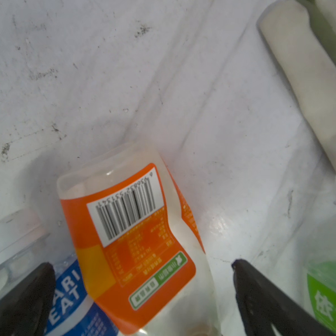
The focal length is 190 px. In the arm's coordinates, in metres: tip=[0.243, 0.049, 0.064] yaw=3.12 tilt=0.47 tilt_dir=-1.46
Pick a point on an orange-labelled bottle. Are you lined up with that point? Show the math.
Orange-labelled bottle: at (126, 232)
Where the gripper would land: (141, 257)
Error right in the image ≈ -0.007 m
Error up in the image ≈ 0.017 m
Image right, in the arm's axes = (cos(yaw), sin(yaw)) = (cos(3.12), sin(3.12)) = (-1.000, 0.022)
Image up, in the arm's axes = (-sin(yaw), cos(yaw)) = (-0.022, -1.000)
Move = error right × image right + error up × image up = -0.007 × (-1.000, 0.022) + 0.017 × (-0.022, -1.000) = (0.007, -0.017) m
Goal = tip + move = (0.243, 0.049) + (0.007, -0.017) = (0.250, 0.032) m
Length of the move = √(0.007² + (-0.017)²) = 0.018 m
Lined up (within 0.02 m)? 0.018 < 0.02, so yes
